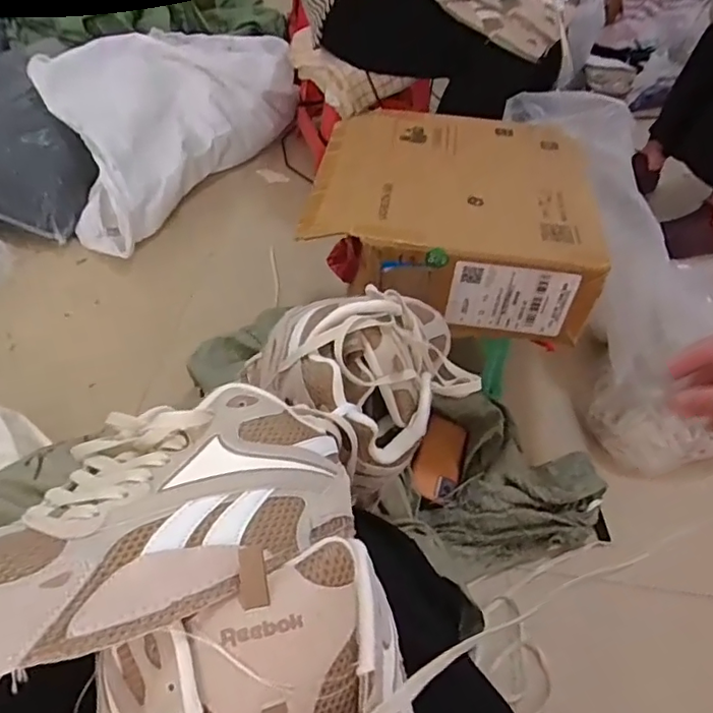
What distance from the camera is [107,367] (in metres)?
1.02

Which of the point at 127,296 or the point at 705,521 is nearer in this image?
the point at 705,521

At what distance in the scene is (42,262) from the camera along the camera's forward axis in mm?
1139

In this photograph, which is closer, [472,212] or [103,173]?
[472,212]

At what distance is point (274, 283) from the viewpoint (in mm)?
1160

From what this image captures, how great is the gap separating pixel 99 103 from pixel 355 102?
1.854 ft

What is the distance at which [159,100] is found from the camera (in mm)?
1319

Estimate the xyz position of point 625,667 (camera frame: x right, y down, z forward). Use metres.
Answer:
(0.459, 0.532, 0.967)

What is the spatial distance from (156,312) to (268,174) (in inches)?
20.64

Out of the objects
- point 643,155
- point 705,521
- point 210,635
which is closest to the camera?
point 210,635

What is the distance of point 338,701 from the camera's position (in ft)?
0.82

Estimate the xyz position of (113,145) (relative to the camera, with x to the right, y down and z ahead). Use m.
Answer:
(-0.510, -0.442, 1.204)

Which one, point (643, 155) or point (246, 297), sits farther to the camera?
point (643, 155)

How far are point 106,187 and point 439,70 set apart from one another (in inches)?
28.60

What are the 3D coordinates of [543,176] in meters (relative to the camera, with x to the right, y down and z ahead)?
(0.272, -0.262, 0.832)

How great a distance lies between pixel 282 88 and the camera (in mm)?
1485

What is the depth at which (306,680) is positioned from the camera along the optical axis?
241 millimetres

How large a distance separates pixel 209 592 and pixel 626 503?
86.5 centimetres

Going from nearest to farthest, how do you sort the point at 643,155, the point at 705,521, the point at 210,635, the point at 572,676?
the point at 210,635
the point at 705,521
the point at 572,676
the point at 643,155

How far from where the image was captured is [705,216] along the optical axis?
1353 mm

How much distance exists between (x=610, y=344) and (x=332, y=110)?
0.82 m

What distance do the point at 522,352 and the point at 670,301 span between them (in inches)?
10.78

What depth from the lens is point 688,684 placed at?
2.981ft
